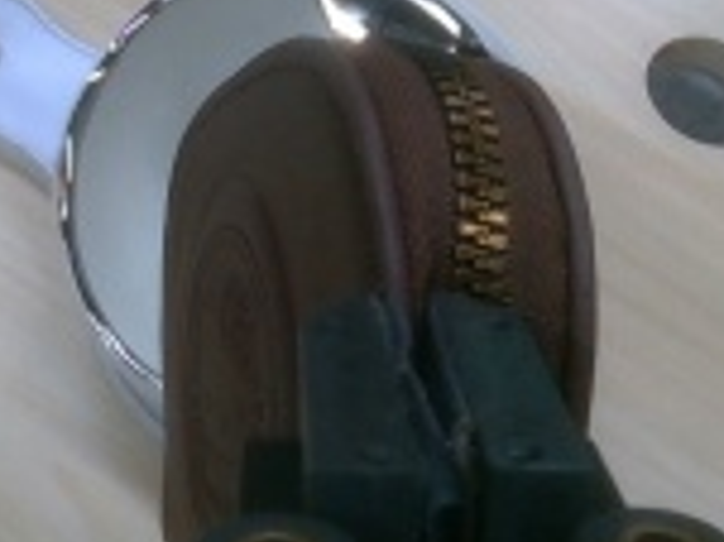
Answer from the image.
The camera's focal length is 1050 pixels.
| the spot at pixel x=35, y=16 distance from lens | 360 mm |
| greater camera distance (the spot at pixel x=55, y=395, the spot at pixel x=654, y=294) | The spot at pixel x=654, y=294 |
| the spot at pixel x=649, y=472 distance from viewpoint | 341 mm |
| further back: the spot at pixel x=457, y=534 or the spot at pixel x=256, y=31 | The spot at pixel x=256, y=31 |
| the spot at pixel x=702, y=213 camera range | 388 mm |
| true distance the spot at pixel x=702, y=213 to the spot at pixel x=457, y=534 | 331 mm |
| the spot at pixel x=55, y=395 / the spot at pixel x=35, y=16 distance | 135 mm |
